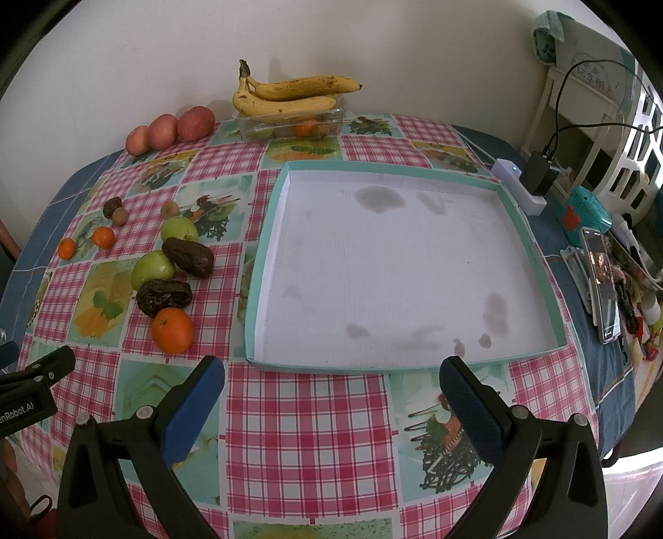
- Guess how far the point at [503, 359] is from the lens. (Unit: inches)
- Around 6.6 in
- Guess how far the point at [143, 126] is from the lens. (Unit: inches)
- Around 14.1 in
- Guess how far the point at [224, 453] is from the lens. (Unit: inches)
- Around 5.7 in
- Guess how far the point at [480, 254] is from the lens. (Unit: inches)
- Around 9.6 in
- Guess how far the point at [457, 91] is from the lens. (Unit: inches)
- Around 15.3 in
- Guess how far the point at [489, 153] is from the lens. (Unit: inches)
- Around 15.6 in
